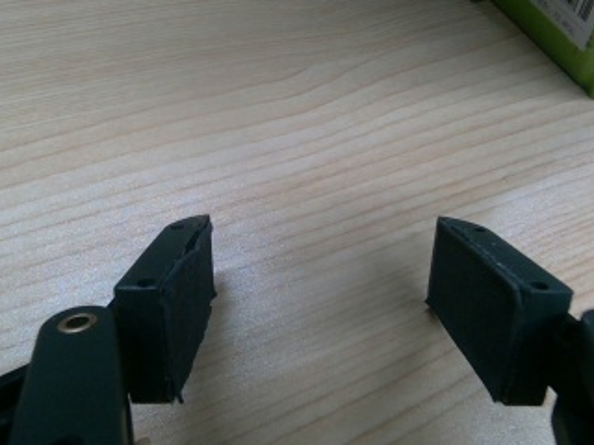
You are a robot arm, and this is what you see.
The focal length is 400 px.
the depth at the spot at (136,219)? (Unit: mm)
It's 116 mm away.
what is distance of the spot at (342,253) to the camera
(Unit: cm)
It's 11.5 cm away.
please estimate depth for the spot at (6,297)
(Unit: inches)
The camera is 4.0 in from the spot at (6,297).
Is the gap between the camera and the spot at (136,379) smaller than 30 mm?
No
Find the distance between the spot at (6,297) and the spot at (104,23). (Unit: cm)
11.9 cm
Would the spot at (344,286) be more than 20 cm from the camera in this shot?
No
